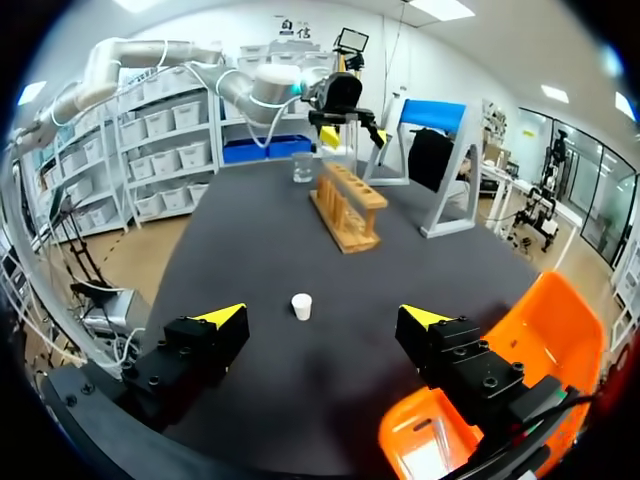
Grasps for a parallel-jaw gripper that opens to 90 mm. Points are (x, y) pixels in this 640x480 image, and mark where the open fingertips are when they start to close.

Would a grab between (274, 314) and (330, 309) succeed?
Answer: Yes

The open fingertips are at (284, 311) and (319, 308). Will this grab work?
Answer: Yes

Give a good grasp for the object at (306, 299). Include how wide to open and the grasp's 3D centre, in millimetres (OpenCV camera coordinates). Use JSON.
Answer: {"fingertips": [[284, 312], [320, 309]], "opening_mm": 41, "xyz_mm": [-25, 89, 229]}

